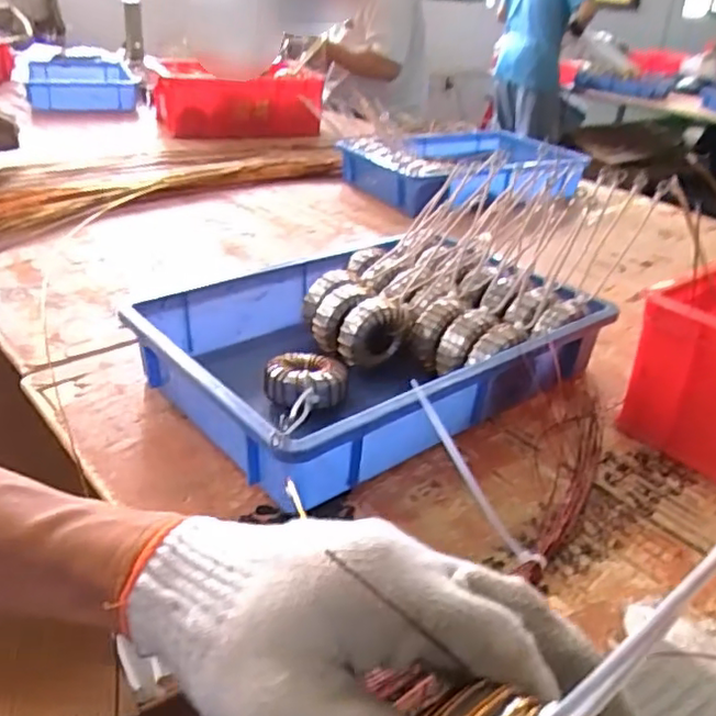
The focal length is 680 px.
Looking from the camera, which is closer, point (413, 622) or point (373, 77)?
point (413, 622)

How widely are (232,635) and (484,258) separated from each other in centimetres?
59.8

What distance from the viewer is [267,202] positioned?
122.5 cm

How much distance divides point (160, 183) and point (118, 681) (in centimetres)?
83.1

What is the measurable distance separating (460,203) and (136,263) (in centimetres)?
47.0

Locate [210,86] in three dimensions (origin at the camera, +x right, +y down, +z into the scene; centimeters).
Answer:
(-35.4, -65.3, 163.4)

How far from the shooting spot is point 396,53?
2.01 m

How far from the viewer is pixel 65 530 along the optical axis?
0.27m

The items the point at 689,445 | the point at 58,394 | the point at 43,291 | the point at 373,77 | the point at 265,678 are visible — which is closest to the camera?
the point at 265,678

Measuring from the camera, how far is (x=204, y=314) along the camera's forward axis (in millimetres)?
722

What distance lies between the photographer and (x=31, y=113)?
182.4 centimetres

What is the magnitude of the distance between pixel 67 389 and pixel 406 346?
339mm

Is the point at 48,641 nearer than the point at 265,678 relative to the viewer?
No

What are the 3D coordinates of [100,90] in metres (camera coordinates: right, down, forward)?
(-0.673, -0.700, 1.784)

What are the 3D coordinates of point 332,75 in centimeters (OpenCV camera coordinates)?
(-7.9, -87.0, 208.8)

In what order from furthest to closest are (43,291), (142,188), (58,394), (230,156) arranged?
(230,156), (142,188), (43,291), (58,394)

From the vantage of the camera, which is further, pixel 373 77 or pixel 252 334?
pixel 373 77

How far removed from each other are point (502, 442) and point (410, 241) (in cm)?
27.8

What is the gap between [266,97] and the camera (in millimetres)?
1635

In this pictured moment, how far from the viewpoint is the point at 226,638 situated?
0.767 ft

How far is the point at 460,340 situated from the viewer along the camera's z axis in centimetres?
65.2

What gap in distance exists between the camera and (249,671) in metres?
0.23

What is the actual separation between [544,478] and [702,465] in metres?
0.14
